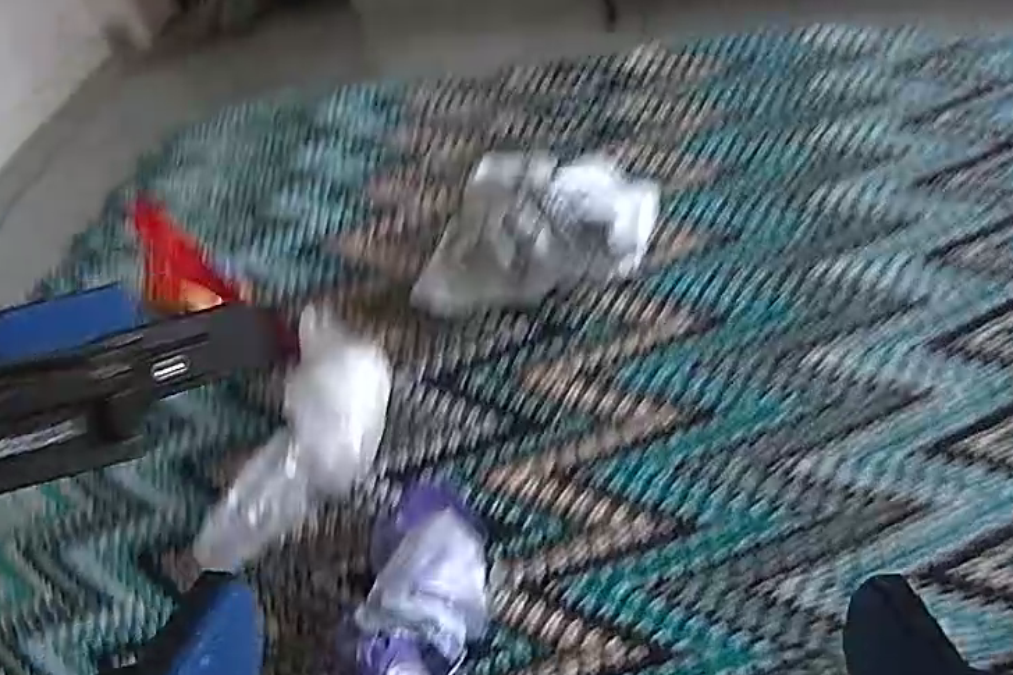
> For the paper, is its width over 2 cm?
Yes
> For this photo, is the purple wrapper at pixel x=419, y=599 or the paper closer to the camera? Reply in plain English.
The purple wrapper, I think.
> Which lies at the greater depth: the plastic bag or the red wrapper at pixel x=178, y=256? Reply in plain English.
That would be the red wrapper.
